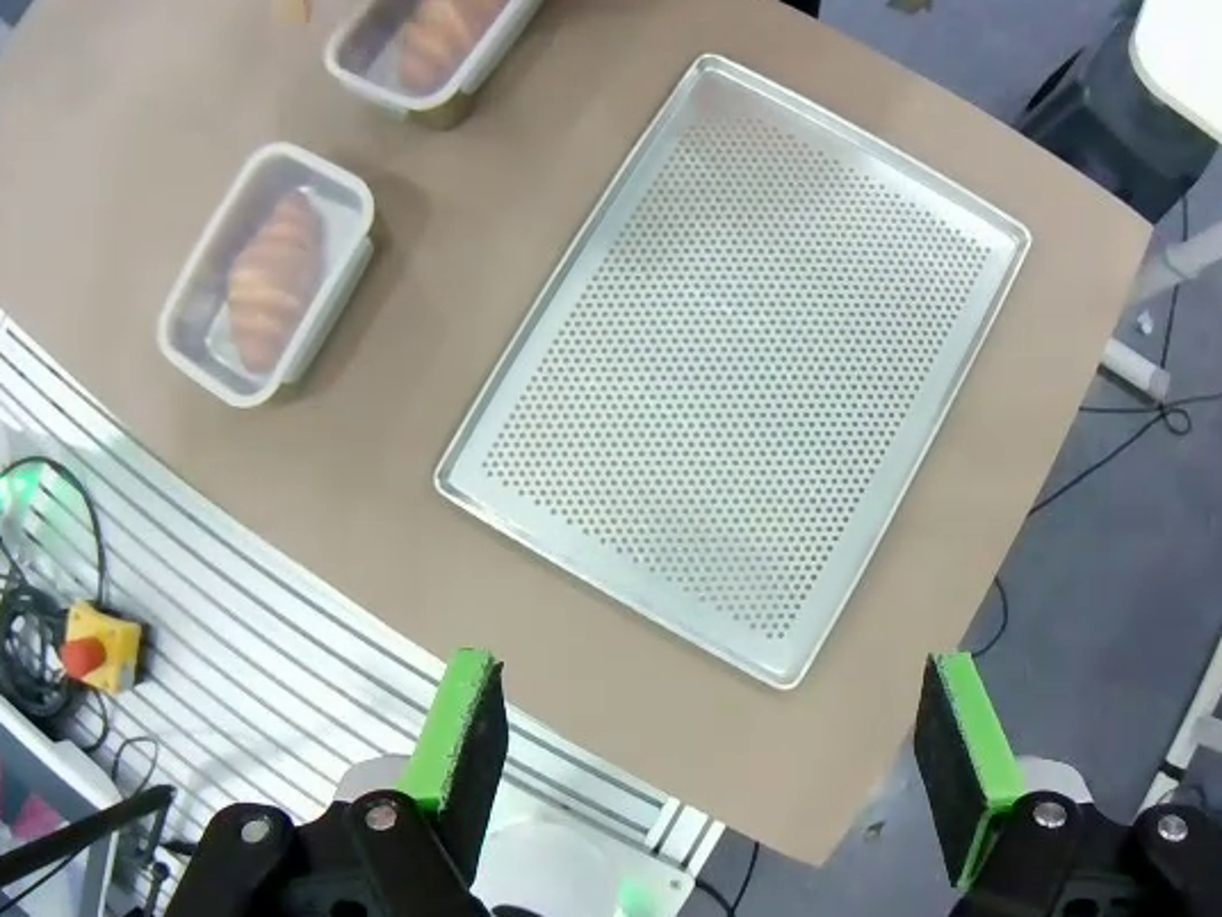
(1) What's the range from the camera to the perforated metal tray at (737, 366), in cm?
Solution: about 61.0 centimetres
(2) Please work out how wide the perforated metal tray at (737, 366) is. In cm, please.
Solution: about 30.9 centimetres
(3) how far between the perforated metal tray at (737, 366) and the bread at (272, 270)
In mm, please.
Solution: about 372 millimetres
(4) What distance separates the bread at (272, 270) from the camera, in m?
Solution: about 0.574 metres
